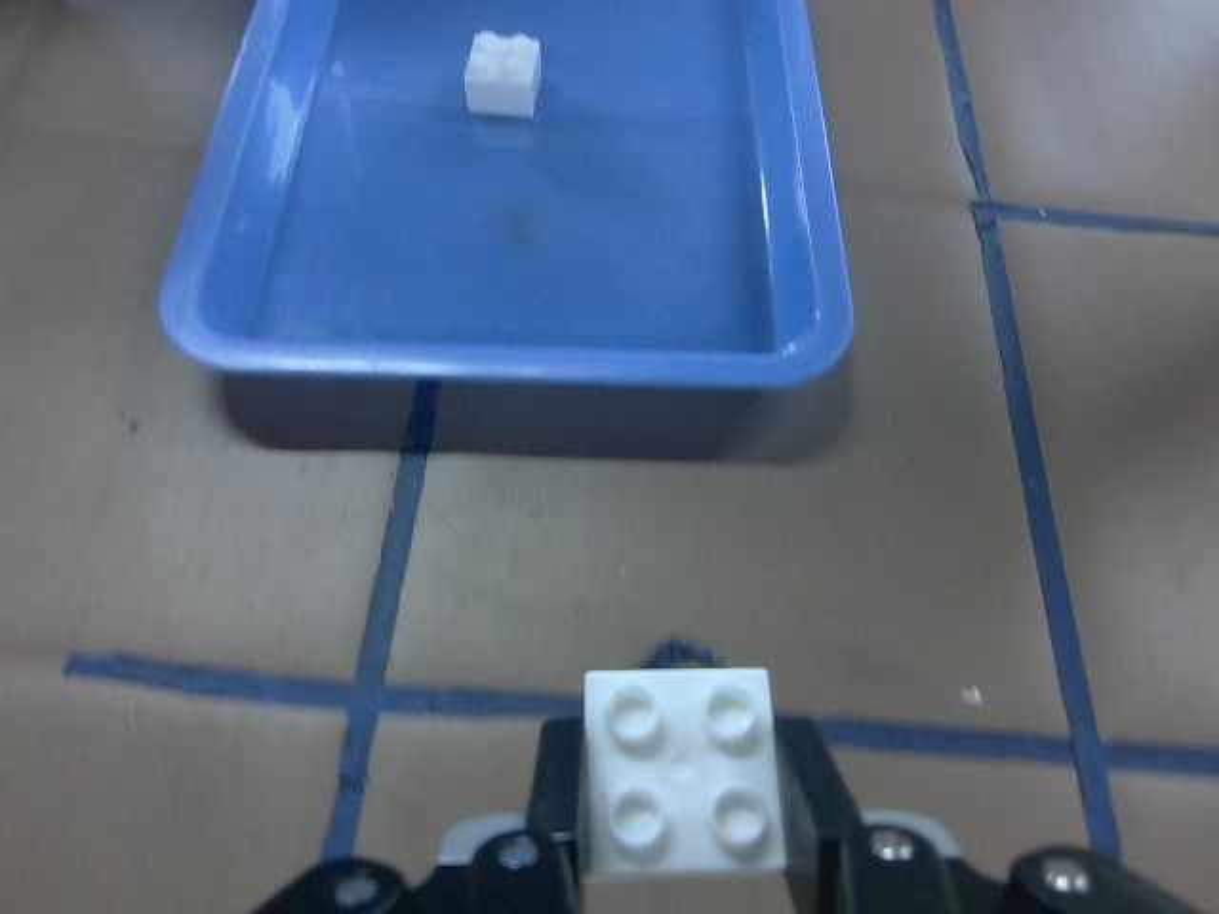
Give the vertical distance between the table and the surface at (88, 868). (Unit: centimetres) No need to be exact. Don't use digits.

zero centimetres

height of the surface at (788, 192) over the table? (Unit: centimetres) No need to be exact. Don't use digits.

two centimetres

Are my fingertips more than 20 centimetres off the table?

nope

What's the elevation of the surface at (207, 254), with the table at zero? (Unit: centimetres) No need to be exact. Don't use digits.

three centimetres

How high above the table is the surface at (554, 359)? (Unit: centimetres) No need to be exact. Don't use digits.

three centimetres

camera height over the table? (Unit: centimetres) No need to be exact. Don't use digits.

twenty-nine centimetres

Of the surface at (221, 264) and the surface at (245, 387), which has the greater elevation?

the surface at (221, 264)

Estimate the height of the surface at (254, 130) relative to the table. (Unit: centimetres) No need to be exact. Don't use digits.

two centimetres

